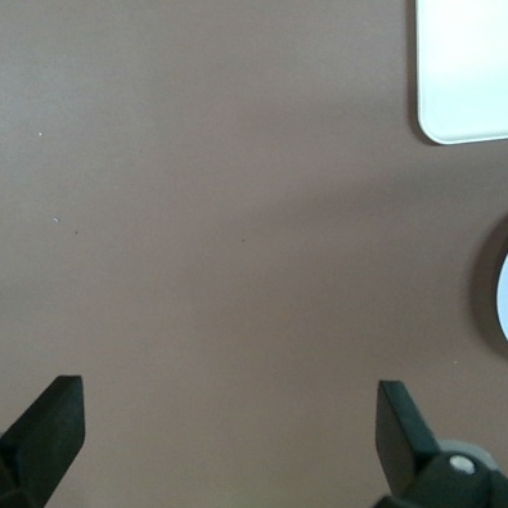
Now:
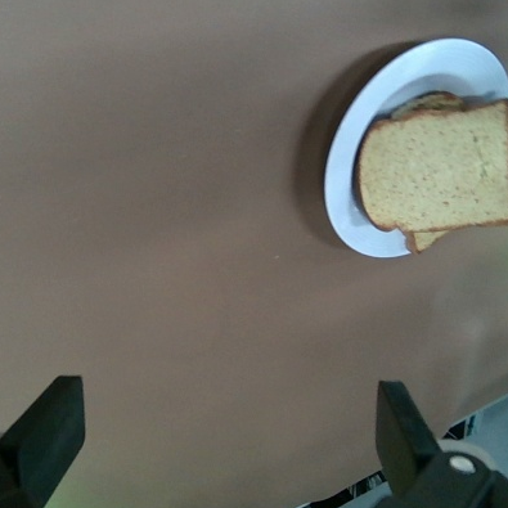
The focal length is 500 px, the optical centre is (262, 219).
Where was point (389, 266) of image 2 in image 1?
out of view
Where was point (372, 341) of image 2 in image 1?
out of view
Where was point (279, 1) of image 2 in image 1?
[457, 166]
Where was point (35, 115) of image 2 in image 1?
[292, 241]
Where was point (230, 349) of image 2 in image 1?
hidden
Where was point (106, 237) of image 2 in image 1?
[325, 329]
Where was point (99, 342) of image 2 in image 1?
[311, 416]
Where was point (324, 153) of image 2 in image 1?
[495, 276]
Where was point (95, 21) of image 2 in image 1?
[335, 183]
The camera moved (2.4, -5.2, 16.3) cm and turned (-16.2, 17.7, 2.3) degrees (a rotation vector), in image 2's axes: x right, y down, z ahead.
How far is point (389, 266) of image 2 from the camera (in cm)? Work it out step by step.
In image 1: out of view, so can't triangulate
Depth by eye: about 57.9 cm
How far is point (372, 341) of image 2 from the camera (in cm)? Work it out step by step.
In image 1: out of view, so can't triangulate
Depth by eye: about 63.3 cm
